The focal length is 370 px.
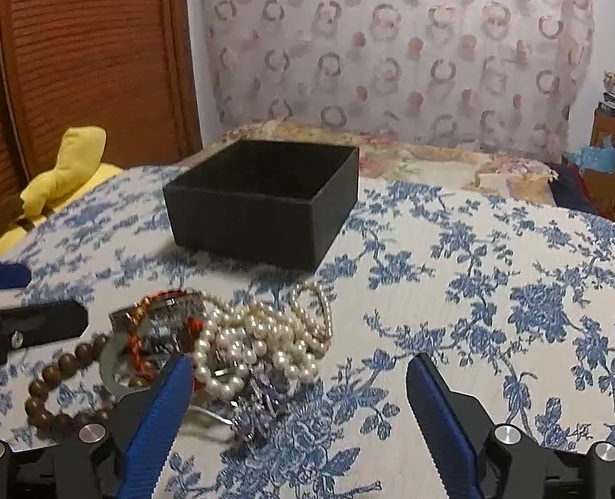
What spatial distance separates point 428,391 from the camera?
0.302 ft

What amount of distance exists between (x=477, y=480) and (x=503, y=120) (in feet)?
7.260

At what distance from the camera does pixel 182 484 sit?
0.137 m

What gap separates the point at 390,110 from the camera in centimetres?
201.4

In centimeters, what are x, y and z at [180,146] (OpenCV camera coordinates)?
(-50.9, -41.8, 138.9)

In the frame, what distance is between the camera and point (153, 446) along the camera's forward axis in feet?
0.246

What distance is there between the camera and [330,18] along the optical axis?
1.814 metres

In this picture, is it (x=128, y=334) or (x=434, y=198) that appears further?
(x=434, y=198)

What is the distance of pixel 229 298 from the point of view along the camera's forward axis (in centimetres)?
24.7

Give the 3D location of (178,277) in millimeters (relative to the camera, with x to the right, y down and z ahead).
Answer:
(-98, 21, 270)

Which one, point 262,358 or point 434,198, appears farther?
point 434,198

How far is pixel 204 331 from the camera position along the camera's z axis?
17.8 centimetres

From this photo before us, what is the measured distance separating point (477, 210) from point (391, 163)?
37.38 inches

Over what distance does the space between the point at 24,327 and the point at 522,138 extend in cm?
228.2

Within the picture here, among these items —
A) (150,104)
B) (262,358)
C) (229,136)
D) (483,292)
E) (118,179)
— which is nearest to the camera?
(262,358)

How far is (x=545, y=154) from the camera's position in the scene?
5.892ft

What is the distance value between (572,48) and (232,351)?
7.489ft

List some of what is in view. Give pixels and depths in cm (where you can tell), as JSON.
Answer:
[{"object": "wooden louvred wardrobe", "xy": [2, 42]}, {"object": "pearls", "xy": [266, 336], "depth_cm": 18.8}, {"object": "box", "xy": [263, 201], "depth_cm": 24.7}]
